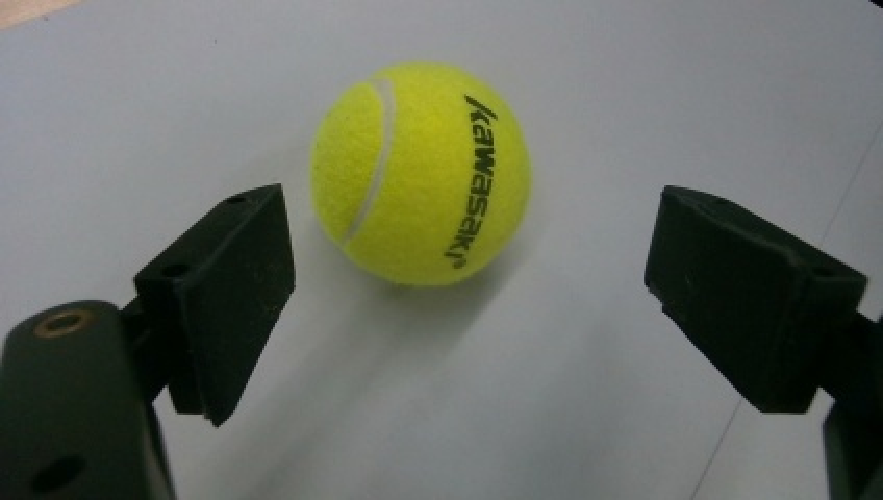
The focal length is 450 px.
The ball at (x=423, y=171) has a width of 0.060 m.
